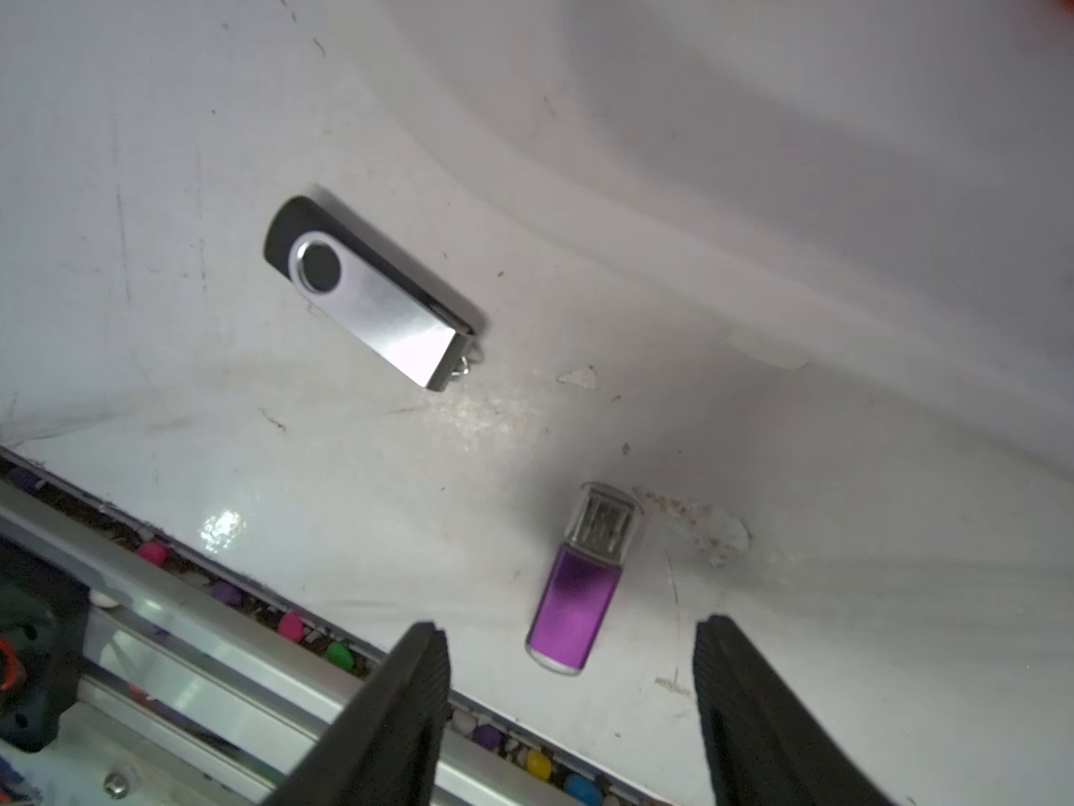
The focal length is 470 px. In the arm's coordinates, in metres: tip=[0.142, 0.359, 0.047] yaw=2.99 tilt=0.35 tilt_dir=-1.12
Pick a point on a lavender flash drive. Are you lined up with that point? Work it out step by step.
Lavender flash drive: pixel (591, 555)
Going straight down, the gripper lands at: (591, 570)
Error right in the picture ≈ 0.001 m
Error up in the picture ≈ 0.003 m
Picture right, in the arm's axes = (cos(yaw), sin(yaw)) = (cos(2.99), sin(2.99)) = (-0.989, 0.151)
Picture up, in the arm's axes = (-sin(yaw), cos(yaw)) = (-0.151, -0.989)
Move = error right · picture right + error up · picture up = 0.001 · (-0.989, 0.151) + 0.003 · (-0.151, -0.989) = (-0.001, -0.003) m
Target = tip + move = (0.142, 0.359) + (-0.001, -0.003) = (0.141, 0.356) m
Distance to move = √((-0.001)² + (-0.003)²) = 0.003 m
Lined up (within 0.02 m)? 0.003 < 0.02, so yes
